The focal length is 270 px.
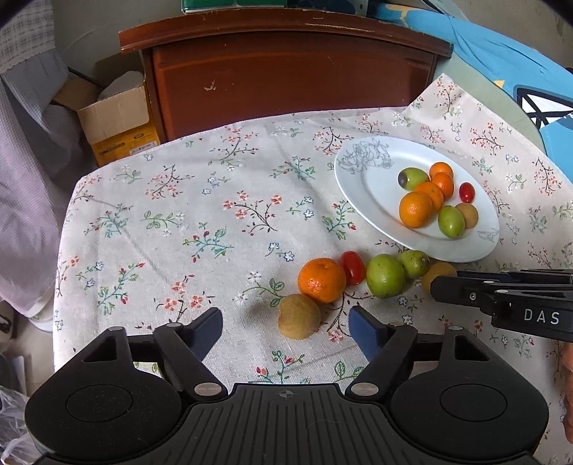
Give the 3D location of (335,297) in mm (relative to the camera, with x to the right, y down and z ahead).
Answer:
(32, 34, 176)

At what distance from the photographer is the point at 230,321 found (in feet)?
0.582

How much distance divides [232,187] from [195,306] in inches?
5.16

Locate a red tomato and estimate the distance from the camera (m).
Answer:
(353, 267), 0.192 m

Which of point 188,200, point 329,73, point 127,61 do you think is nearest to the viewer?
point 188,200

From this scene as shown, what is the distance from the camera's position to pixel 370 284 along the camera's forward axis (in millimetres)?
187

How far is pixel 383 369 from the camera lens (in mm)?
68

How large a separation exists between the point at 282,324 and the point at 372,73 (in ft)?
1.232

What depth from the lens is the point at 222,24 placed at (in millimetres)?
202

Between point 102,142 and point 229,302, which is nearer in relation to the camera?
point 229,302

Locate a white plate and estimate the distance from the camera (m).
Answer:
(369, 186), 0.267 m

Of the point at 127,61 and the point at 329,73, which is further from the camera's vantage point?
the point at 127,61

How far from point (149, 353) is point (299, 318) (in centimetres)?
9.7

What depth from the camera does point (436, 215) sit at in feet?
0.796

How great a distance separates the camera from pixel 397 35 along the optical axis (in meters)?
0.265

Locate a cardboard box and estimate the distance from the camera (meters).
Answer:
[118, 125], 0.347 meters

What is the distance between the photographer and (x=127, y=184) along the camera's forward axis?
26.0 cm

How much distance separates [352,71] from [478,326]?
0.354 m

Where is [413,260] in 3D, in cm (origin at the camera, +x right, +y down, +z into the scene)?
(9.5, 1.0, 18.7)

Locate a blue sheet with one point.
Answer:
(501, 60)

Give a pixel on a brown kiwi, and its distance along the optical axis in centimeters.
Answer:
(299,316), 15.9 centimeters

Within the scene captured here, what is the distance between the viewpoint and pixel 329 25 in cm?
23.7

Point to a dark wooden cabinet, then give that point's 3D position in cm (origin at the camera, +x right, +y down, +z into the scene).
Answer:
(286, 78), at (-0.1, -21.8, 29.8)
